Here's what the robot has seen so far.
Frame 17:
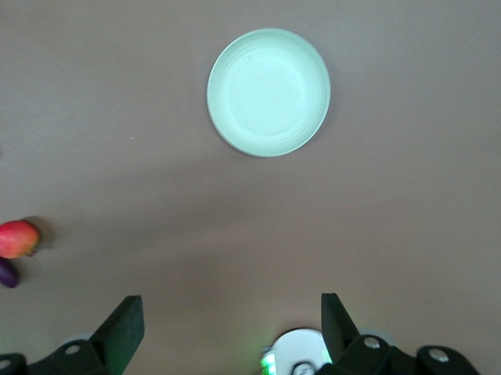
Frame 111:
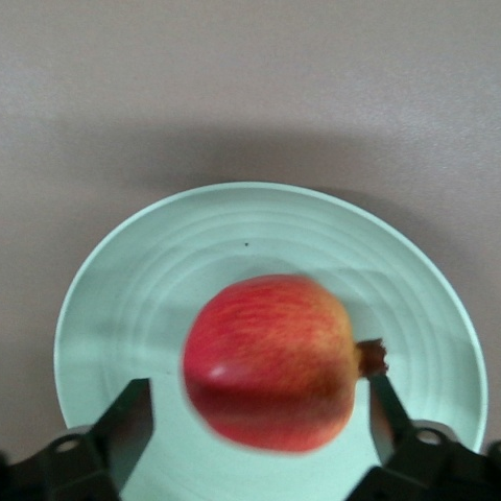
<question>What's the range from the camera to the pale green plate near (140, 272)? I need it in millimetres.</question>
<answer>216 mm</answer>
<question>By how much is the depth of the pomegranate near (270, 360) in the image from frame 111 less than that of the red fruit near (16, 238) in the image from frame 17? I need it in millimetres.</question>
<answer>460 mm</answer>
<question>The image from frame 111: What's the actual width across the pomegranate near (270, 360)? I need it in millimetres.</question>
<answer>74 mm</answer>
